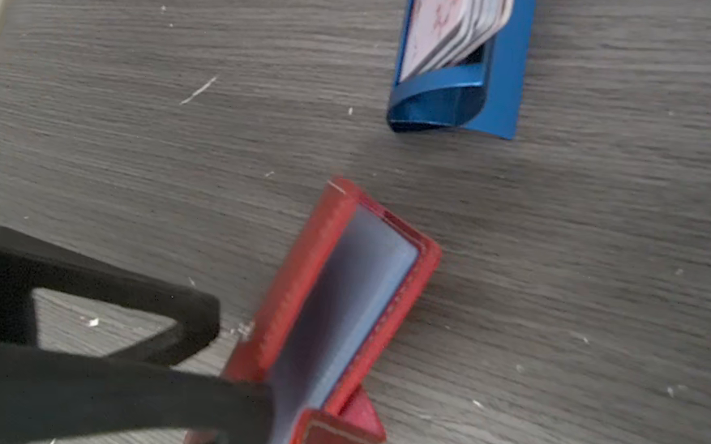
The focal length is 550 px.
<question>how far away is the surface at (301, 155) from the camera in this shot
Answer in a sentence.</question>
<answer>Along the camera's viewing axis, the surface at (301, 155) is 8.8 inches out.</answer>
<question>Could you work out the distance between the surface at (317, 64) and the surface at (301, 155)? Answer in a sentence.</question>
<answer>Going straight from the surface at (317, 64) to the surface at (301, 155) covers 1.5 inches.</answer>
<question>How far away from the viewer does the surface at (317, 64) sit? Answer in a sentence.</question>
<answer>The z-distance from the camera to the surface at (317, 64) is 9.0 inches.</answer>
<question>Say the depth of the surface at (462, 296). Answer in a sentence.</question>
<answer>The estimated depth of the surface at (462, 296) from the camera is 7.4 inches.</answer>
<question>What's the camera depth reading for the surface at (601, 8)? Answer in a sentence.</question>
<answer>Along the camera's viewing axis, the surface at (601, 8) is 7.3 inches out.</answer>
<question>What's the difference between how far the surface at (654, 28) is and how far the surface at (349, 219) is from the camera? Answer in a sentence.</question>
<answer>The difference in camera distance, the surface at (654, 28) minus the surface at (349, 219), is 1.7 inches.</answer>
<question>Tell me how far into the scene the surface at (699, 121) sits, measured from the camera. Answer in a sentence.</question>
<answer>In this image, the depth of the surface at (699, 121) is roughly 6.6 inches.</answer>
